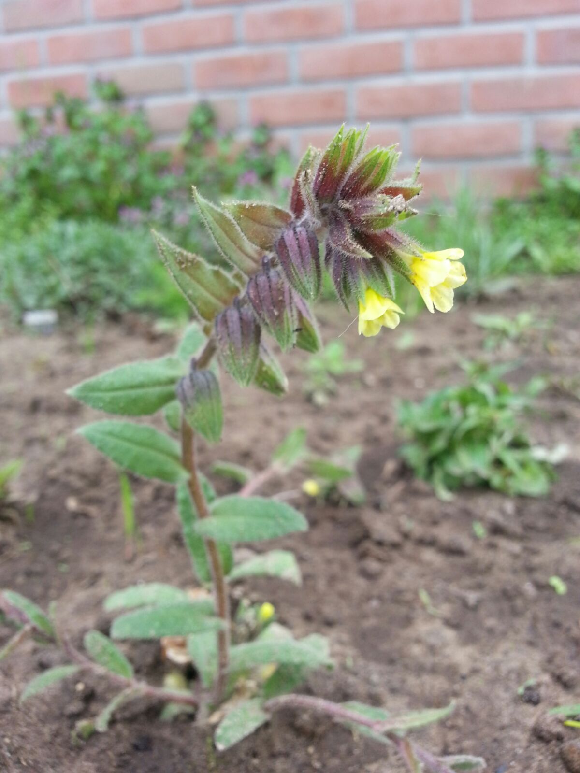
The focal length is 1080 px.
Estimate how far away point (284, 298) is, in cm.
52.0
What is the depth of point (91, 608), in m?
0.69
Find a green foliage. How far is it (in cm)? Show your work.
Pixel: (475, 437)
Edge pixels: (398, 416), (551, 465)
Apparent size = sqrt((551 - 398)^2 + (465 - 416)^2) = 161 px
Real size ≈ 12.0 cm
Distance = focal length * real size / apparent size = 1080 * 12.0 / 161 = 80.5 cm
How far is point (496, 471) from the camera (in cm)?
79.6
